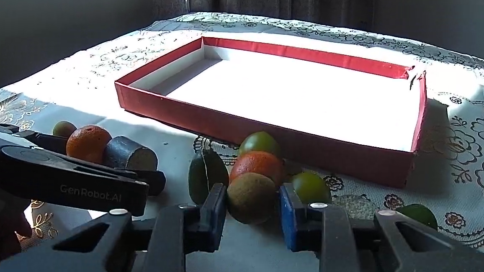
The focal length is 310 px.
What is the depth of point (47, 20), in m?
0.755
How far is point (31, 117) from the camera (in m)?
0.330
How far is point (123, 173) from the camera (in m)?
0.177
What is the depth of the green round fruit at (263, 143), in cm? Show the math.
Real span ≈ 2.8 cm
Edges: (242, 143), (278, 144)
Span in the image = √((278 − 242)² + (144 − 143)²) = 36 px
Depth = focal length × real span ÷ span in the image = 310 × 2.8 ÷ 36 = 24.1 cm
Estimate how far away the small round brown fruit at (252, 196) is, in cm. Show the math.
Real span ≈ 2.2 cm
Edges: (252, 173), (252, 224)
Span in the image = 224 − 173 = 51 px
Depth = focal length × real span ÷ span in the image = 310 × 2.2 ÷ 51 = 13.4 cm
